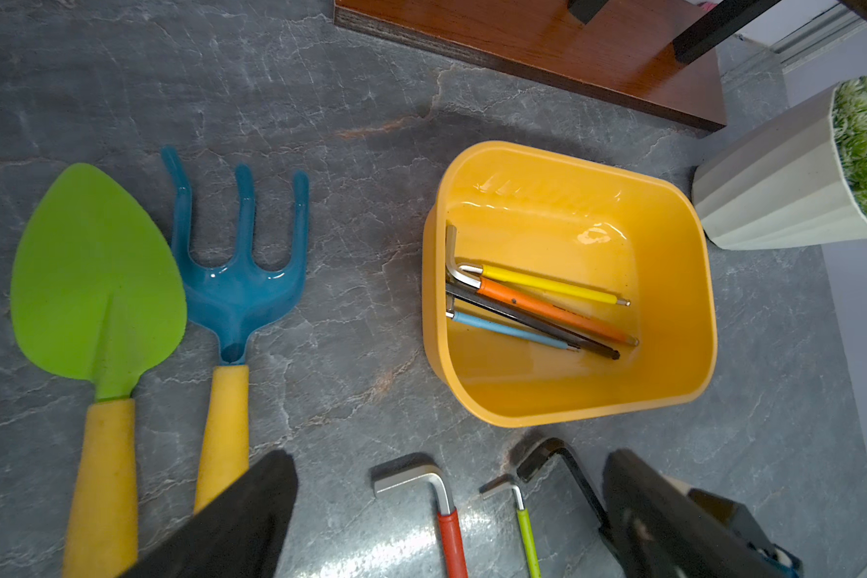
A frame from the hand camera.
TCP correction for the green trowel @ column 98, row 276 - Left 18 cm, up 1 cm
gripper lateral delta to the blue hand rake @ column 240, row 276 - Left 12 cm
the green trowel @ column 98, row 276 forward separation from the gripper tips along the gripper's pointing direction - 9 cm
gripper approach distance the blue hand rake @ column 240, row 276 - 11 cm
